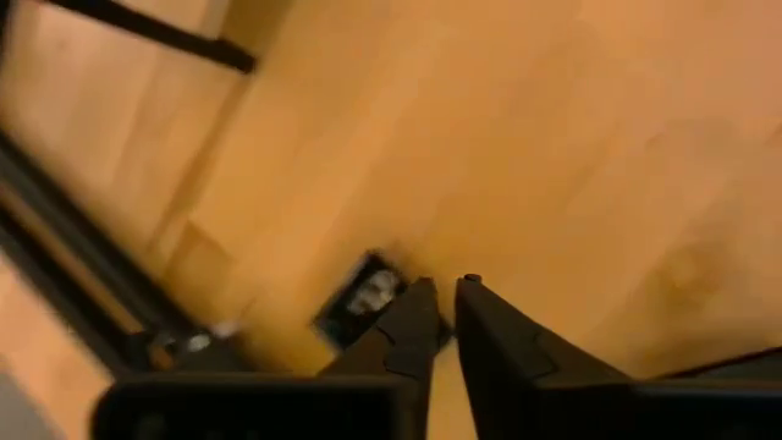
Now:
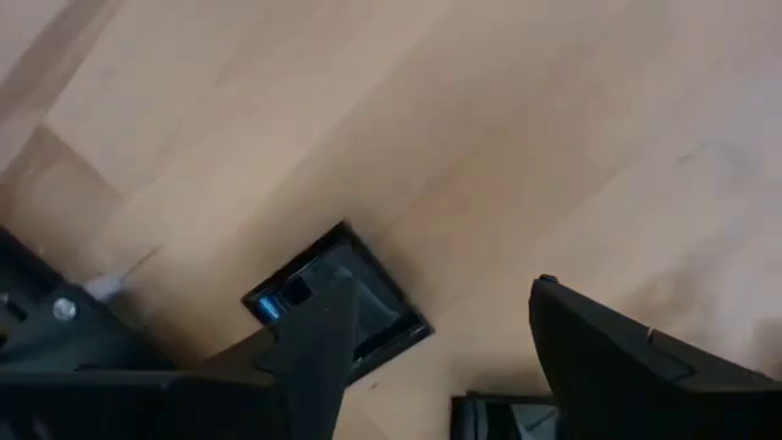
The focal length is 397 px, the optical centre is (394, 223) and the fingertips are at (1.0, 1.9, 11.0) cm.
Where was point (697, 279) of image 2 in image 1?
[728, 245]
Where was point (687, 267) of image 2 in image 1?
[703, 237]
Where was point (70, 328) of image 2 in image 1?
[200, 358]
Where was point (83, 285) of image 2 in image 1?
[211, 327]
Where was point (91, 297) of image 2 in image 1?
[217, 335]
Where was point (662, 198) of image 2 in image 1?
[648, 176]
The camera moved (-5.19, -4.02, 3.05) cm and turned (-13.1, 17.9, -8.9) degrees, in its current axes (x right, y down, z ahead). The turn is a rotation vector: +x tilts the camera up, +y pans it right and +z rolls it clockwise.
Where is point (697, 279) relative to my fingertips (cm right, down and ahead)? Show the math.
Match in image 1: (728, 245)
Lens distortion: small
With the camera's turn undone = (728, 245) rotated by (13.1, -17.9, 8.9) degrees = (557, 192)
Parallax in x = 557 - 697 = -140 px
Pixels from centre = 557 - 394 = 163 px
Depth = (focal length × move right - pixels from centre × move ahead) / parallax = (397 × (-5.19) - 163 × 3.05) / (-140) = (-2060.43 - 497.15) / (-140) = -2557.58 / (-140) = 18.3 cm
Right of the camera ≈ 14.2 cm
Down from the camera ≈ 2.6 cm
From the fingertips = (right, down, depth) - fingertips = (14.2, 2.6, 18.3) - (1.0, 1.9, 11.0) = (13.2, 0.7, 7.3) cm
Would closing now pinch that exact spot? no
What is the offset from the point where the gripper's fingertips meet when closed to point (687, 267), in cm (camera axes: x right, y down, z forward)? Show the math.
Match in image 1: (703, 237)
Lens distortion: small
With the camera's turn undone = (703, 237) rotated by (13.1, -17.9, 8.9) degrees = (541, 182)
Parallax in x = 541 - 687 = -146 px
Pixels from centre = 541 - 394 = 147 px
Depth = (focal length × move right - pixels from centre × move ahead) / parallax = (397 × (-5.19) - 147 × 3.05) / (-146) = (-2060.43 - 448.35) / (-146) = -2508.78 / (-146) = 17.2 cm
Right of the camera ≈ 12.9 cm
Down from the camera ≈ 1.9 cm
From the fingertips = (right, down, depth) - fingertips = (12.9, 1.9, 17.2) - (1.0, 1.9, 11.0) = (11.9, 0.0, 6.2) cm
Would closing now pinch that exact spot? no
